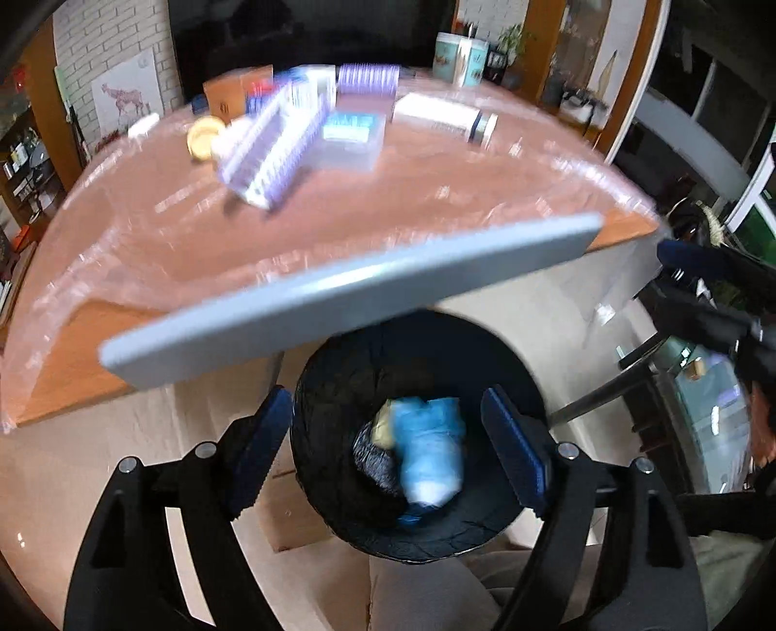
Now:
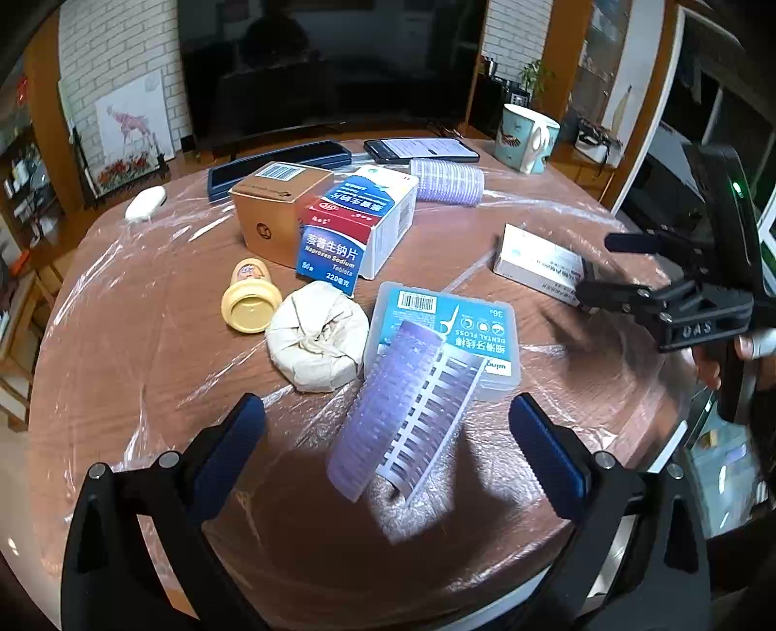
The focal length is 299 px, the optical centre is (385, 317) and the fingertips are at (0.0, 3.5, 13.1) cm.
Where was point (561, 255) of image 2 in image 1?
[455, 109]
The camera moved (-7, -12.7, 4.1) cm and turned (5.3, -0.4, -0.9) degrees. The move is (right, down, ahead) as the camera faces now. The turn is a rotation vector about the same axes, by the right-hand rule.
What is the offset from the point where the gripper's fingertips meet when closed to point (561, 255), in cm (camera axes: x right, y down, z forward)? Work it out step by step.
In image 1: (455, 109)
Lens distortion: too large to triangulate
Depth by eye ≈ 21.4 cm
Right of the camera ≈ 14.7 cm
Down from the camera ≈ -5.1 cm
Offset = (right, down, depth) − fingertips = (14.7, -5.1, 21.4) − (0.0, 3.5, 13.1) = (14.7, -8.6, 8.3) cm
Between the fingers? no
